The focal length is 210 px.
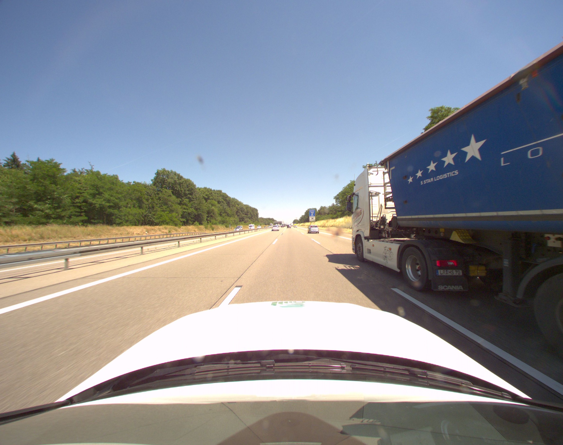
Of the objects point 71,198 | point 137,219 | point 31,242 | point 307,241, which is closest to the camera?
point 307,241

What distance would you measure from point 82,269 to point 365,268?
1027 centimetres

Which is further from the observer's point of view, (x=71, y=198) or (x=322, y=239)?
(x=71, y=198)

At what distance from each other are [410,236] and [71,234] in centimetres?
3946

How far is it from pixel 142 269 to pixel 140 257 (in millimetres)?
3981

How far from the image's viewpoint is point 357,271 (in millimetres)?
6729

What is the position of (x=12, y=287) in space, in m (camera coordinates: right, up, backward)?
(-7.16, -1.72, -5.52)

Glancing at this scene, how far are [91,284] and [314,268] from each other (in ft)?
21.1

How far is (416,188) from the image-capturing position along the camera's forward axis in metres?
4.69

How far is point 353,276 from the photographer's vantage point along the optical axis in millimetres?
6168

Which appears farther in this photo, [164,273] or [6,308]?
[164,273]

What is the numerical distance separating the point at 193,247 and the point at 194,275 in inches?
365

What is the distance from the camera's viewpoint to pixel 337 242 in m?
17.9

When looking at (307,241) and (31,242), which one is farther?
(31,242)

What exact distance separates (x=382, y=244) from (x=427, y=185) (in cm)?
252

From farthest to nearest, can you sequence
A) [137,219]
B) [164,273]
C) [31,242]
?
[137,219], [31,242], [164,273]

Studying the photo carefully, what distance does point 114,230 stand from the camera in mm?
36486

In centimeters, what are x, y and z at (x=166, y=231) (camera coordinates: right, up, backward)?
(-2822, -245, -4994)

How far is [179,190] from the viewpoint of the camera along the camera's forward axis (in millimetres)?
77553

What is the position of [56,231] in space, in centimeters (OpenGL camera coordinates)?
(-2942, -137, -2709)

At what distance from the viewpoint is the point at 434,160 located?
413cm

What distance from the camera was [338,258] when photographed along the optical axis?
9211 mm

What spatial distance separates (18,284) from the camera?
584cm
